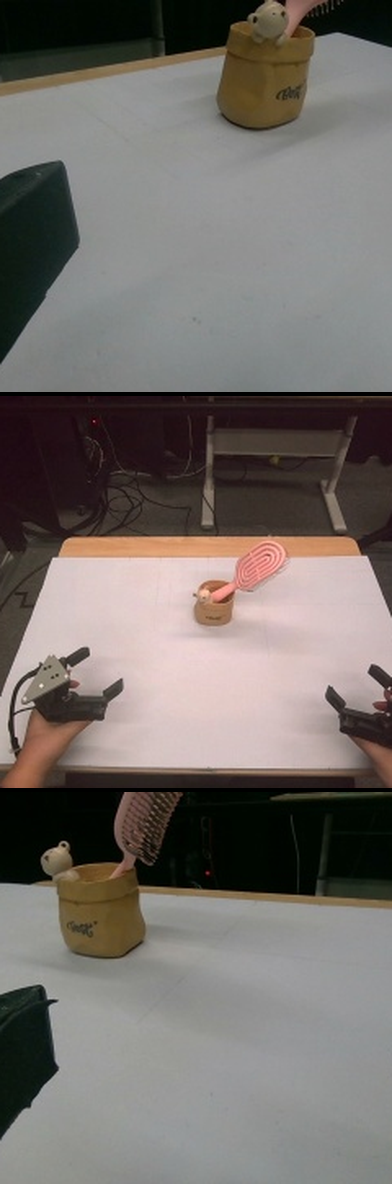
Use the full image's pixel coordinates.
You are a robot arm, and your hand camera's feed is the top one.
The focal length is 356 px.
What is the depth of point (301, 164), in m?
0.281
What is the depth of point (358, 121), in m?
0.355
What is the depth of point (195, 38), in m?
1.896
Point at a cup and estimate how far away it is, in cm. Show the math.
Position in the image: (263, 77)
Endpoints: (255, 128), (270, 41)
Apparent span = sqrt((270 - 255)**2 + (128 - 41)**2) = 88 px
Actual span ~ 7.2 cm
Distance = focal length * actual span / apparent span = 356 * 7.2 / 88 = 29.1 cm
